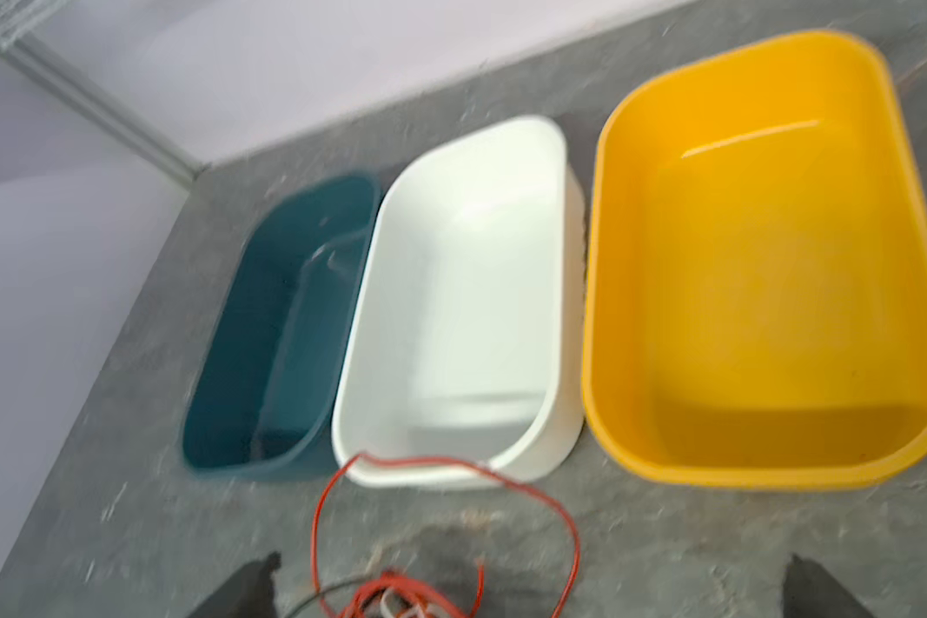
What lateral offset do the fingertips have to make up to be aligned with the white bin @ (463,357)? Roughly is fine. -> Left by 4 cm
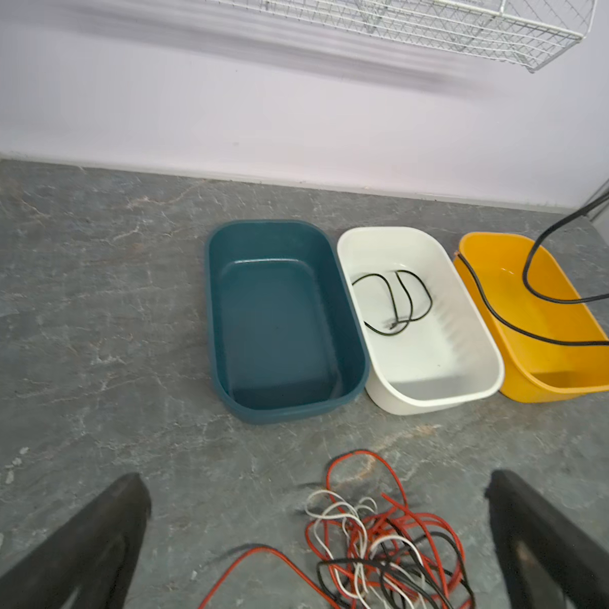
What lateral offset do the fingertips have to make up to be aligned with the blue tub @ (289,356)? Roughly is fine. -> Left by 2 cm
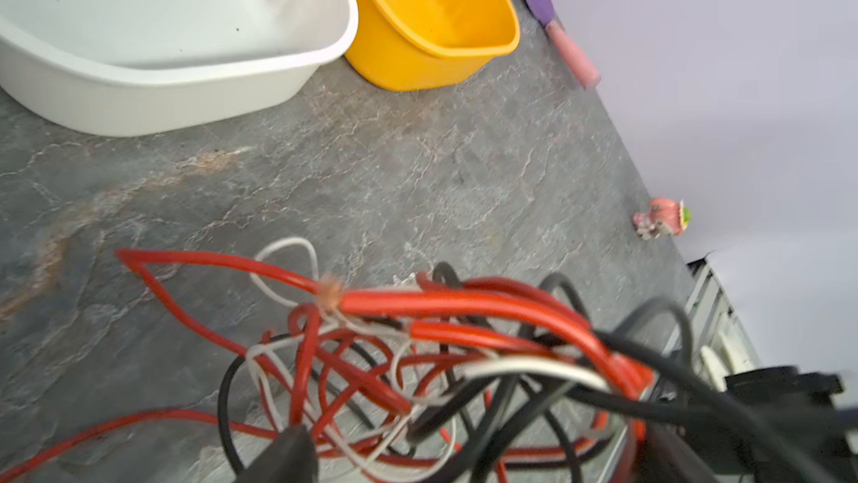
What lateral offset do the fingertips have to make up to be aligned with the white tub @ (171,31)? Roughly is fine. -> Left by 16 cm
